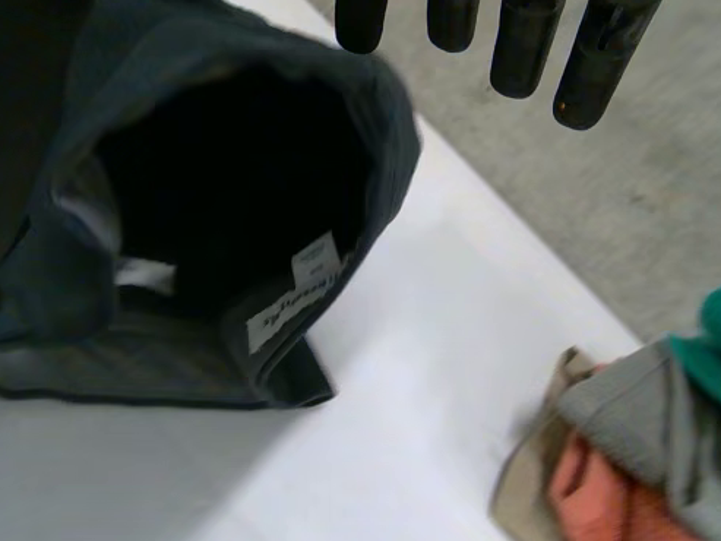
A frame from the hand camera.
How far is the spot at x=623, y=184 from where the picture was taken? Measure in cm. 63.4 cm
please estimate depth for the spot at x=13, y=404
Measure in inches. 7.6 in
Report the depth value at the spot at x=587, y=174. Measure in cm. 64.5 cm
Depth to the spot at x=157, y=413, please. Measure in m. 0.225 m
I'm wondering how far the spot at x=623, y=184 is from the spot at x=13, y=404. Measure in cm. 61.5 cm
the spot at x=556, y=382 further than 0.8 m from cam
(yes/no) No
